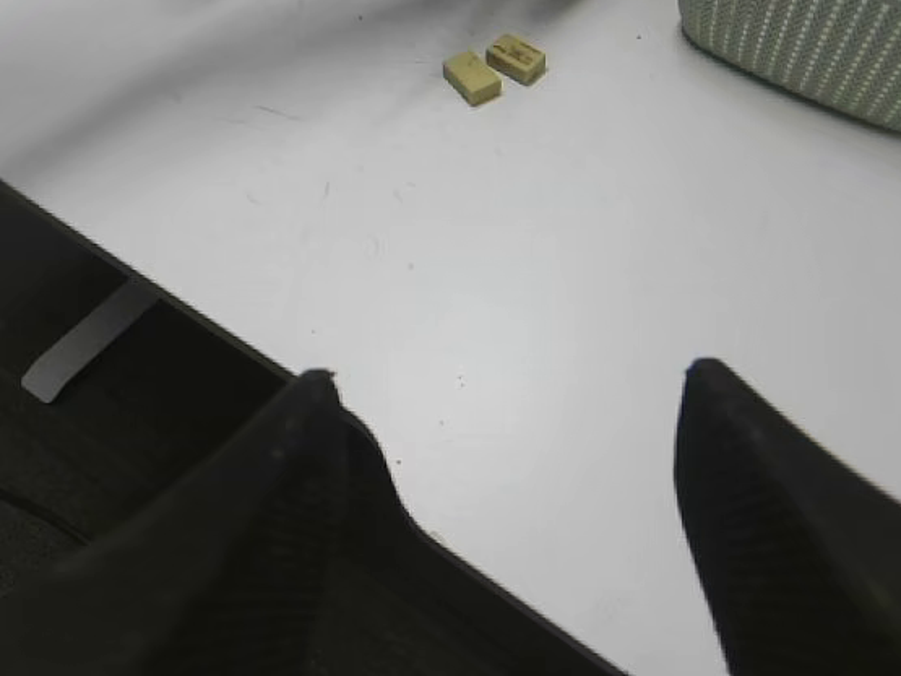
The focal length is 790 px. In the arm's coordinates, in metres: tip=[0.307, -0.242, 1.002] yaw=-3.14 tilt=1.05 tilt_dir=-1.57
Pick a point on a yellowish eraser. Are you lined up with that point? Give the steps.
Yellowish eraser: pixel (466, 73)
Going straight down, the gripper lands at: (504, 671)
Gap right in the picture ≈ -0.021 m
Gap up in the picture ≈ 0.316 m
Picture right, in the arm's axes = (cos(yaw), sin(yaw)) = (cos(-3.14), sin(-3.14)) = (-1.000, -0.002)
Picture up, in the arm's axes = (-sin(yaw), cos(yaw)) = (0.002, -1.000)
Move = gap right × picture right + gap up × picture up = -0.021 × (-1.000, -0.002) + 0.316 × (0.002, -1.000) = (0.022, -0.316) m
Target = tip + move = (0.307, -0.242) + (0.022, -0.316) = (0.329, -0.558) m
Length of the move = √(0.022² + (-0.316)²) = 0.317 m
Lined up (within 0.02 m)? 0.317 ≥ 0.02, so no
